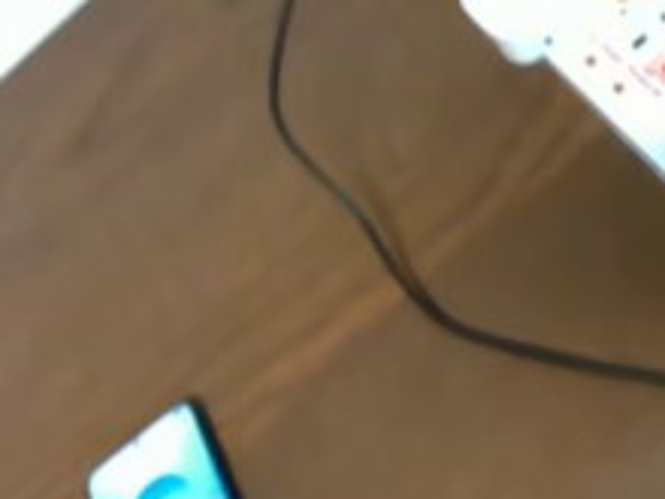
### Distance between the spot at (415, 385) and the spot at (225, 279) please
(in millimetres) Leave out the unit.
139

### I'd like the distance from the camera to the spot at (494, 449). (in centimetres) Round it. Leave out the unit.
43

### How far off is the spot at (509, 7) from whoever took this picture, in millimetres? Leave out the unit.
454

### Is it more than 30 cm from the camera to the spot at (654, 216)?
Yes.

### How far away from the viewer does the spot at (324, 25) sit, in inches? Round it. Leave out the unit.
23

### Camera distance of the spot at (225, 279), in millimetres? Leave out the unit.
555

